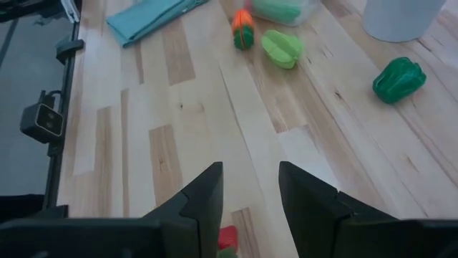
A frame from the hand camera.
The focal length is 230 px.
**Suppose a gust pushed the dark-green pepper near (401, 79) leftward in the camera's view. Would that bring it nearer to the red strawberry near (227, 240) side to side?
[a] no
[b] yes**
b

**After the wrist spins the camera half a turn around its viewing axis, where would the red strawberry near (227, 240) be relative to the dark-green pepper near (401, 79): right or left?
[a] right
[b] left**
a

